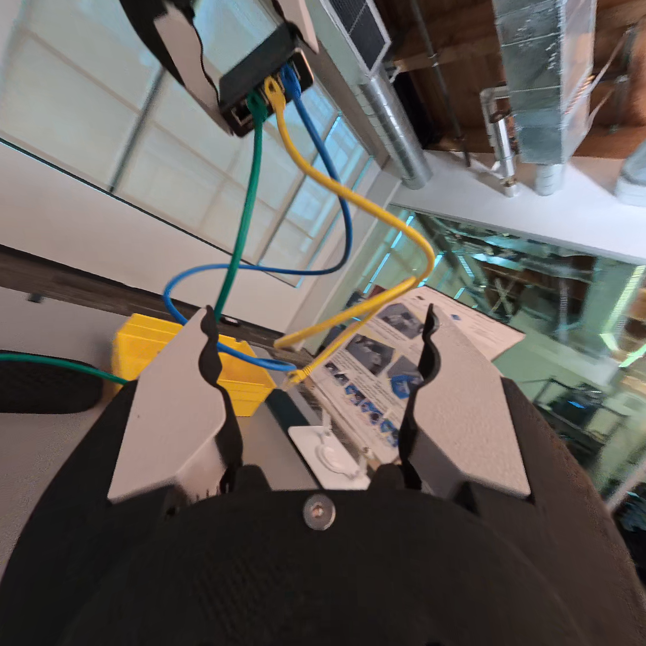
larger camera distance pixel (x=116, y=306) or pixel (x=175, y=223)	Pixel (x=175, y=223).
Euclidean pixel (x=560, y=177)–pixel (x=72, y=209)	4.05m.
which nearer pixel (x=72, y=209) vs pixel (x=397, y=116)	Pixel (x=72, y=209).
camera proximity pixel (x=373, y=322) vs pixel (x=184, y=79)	Pixel (x=184, y=79).
